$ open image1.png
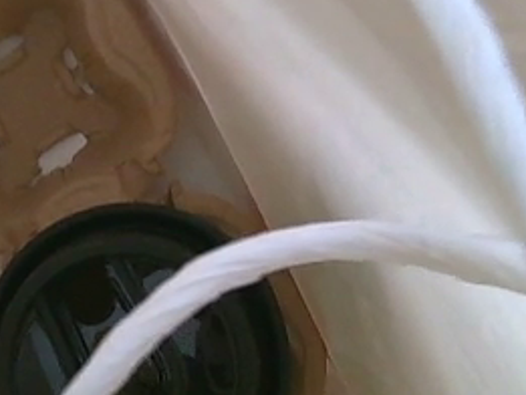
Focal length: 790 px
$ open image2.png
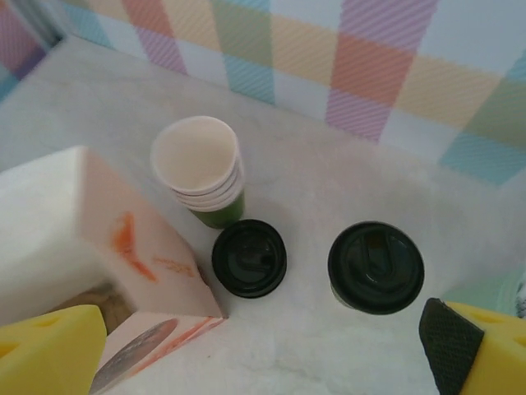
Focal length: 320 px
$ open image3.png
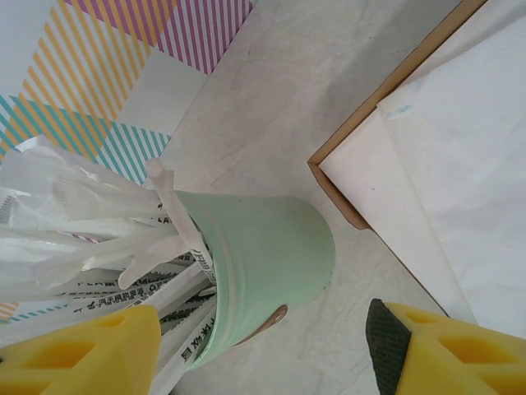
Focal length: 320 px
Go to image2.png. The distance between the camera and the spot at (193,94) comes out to 562 mm.
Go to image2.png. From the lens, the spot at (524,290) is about 244 mm away.
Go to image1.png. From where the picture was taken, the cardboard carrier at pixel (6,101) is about 300 mm away.
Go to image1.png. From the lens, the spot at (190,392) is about 218 mm away.
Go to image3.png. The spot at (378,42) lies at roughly 269 mm from the camera.
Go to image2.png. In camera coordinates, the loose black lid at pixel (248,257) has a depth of 396 mm.
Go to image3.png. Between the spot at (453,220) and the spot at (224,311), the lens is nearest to the spot at (224,311).
